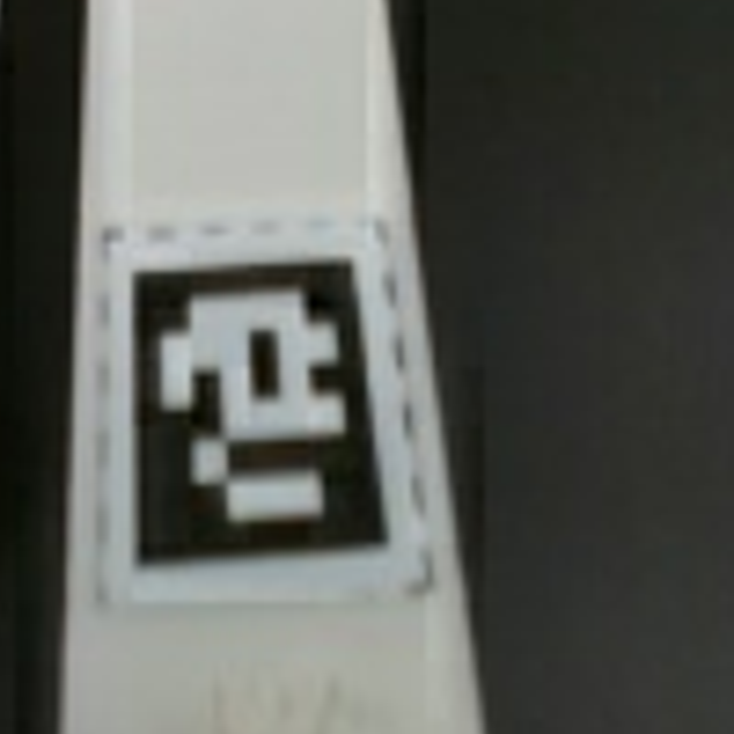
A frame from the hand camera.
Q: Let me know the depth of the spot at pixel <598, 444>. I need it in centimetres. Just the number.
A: 23.7
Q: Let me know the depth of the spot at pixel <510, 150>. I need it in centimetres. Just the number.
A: 24.5
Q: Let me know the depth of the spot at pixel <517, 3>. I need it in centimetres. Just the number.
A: 25.2
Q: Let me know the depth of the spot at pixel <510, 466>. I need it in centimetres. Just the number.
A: 23.2
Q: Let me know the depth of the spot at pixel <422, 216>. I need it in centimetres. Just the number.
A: 23.8
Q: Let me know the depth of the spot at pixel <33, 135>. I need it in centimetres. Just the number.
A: 22.3
